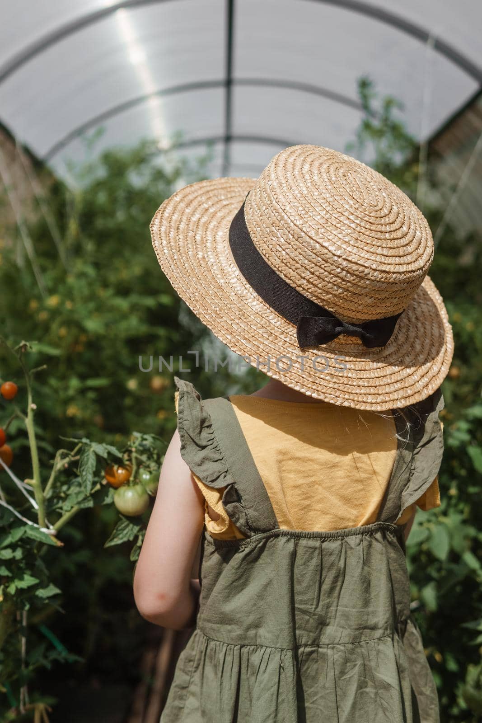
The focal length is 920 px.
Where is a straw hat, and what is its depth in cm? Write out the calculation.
Pixel: (313, 278)
Endpoints: (178, 191), (449, 364)
Apparent size = √((449 - 178)² + (364 - 191)²) = 322 px
True size ≈ 31.0 cm
Depth = focal length × true size / apparent size = 920 × 31.0 / 322 = 88.6 cm
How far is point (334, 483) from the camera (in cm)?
88.2
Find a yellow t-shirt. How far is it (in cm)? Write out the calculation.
Pixel: (315, 464)
Endpoints: (194, 475), (437, 479)
Apparent size = √((437 - 194)² + (479 - 475)²) = 243 px
True size ≈ 23.3 cm
Depth = focal length × true size / apparent size = 920 × 23.3 / 243 = 88.2 cm
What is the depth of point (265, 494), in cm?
85.2
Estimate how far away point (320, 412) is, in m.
0.892
